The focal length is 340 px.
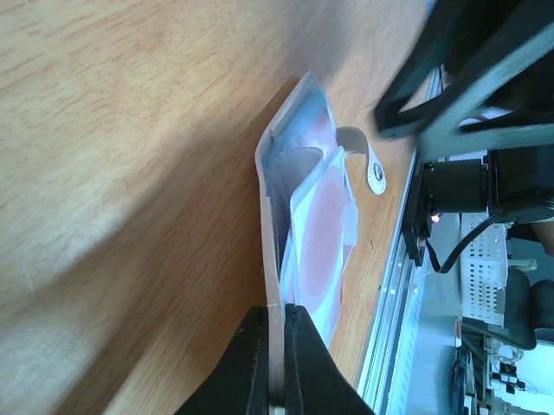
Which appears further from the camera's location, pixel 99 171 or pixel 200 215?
pixel 200 215

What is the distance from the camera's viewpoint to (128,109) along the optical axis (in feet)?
0.301

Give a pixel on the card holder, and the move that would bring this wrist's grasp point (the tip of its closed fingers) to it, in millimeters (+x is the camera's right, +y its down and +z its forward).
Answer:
(294,129), offset (9, -68, 58)

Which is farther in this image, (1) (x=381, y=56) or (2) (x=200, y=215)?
(1) (x=381, y=56)

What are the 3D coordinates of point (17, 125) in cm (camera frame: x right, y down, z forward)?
(-5.4, -1.7, 7.0)

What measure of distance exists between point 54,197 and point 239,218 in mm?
66

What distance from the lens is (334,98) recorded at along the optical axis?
209 millimetres

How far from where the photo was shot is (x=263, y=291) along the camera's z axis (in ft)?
0.471

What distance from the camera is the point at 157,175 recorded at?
0.099 metres

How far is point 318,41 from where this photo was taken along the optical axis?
0.193 meters

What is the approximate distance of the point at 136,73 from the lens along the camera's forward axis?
9.4 cm

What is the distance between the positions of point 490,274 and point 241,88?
745 mm

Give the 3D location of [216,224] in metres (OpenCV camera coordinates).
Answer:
(-0.020, 0.007, 0.120)

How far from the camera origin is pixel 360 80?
0.822 feet

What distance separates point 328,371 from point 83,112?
8.0cm

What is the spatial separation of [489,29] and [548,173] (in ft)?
0.759

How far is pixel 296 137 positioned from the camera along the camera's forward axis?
5.98 inches

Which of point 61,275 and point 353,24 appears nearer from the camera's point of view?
point 61,275
